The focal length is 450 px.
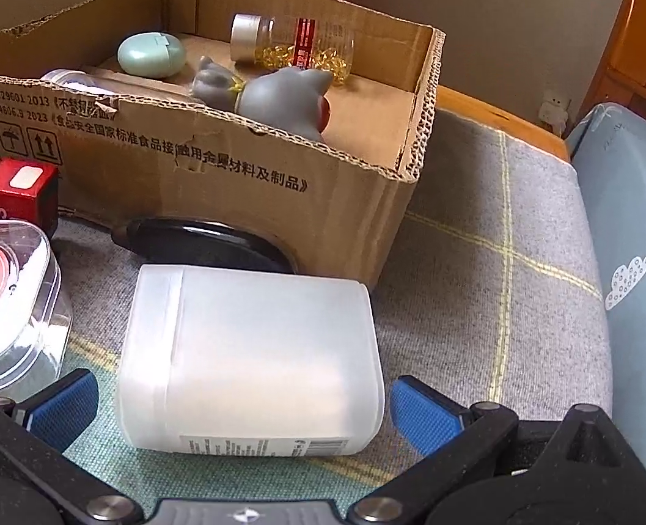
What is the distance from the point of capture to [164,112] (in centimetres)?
15.4

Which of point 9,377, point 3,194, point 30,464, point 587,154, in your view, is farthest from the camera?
point 587,154

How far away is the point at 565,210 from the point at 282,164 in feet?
0.831

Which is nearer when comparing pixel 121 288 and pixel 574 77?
pixel 121 288

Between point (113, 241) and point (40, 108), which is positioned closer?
point (40, 108)

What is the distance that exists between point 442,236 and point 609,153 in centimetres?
86.9

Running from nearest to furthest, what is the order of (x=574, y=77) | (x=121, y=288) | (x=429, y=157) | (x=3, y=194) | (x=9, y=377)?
(x=9, y=377) → (x=3, y=194) → (x=121, y=288) → (x=429, y=157) → (x=574, y=77)

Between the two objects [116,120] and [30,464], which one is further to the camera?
[116,120]

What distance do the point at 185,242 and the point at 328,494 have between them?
0.376 feet

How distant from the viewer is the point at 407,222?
26.0 centimetres

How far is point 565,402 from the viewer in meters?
0.197

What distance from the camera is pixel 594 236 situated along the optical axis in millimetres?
835

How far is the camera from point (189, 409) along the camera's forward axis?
0.412 feet

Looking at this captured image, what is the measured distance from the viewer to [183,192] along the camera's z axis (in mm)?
179

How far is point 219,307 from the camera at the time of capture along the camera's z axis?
14.7 centimetres

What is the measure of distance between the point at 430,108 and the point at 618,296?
68.7 centimetres

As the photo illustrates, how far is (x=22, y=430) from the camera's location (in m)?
0.067

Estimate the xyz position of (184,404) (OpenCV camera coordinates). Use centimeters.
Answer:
(-4.0, 4.2, 12.6)

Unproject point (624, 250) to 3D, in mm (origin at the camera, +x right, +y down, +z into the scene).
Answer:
(558, -23, 703)

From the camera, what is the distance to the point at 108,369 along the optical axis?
164mm

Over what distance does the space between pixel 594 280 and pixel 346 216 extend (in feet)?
0.660

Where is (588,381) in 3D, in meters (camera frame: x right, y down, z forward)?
(0.144, 0.061, 0.208)

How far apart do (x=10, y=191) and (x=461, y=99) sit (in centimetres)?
38.4
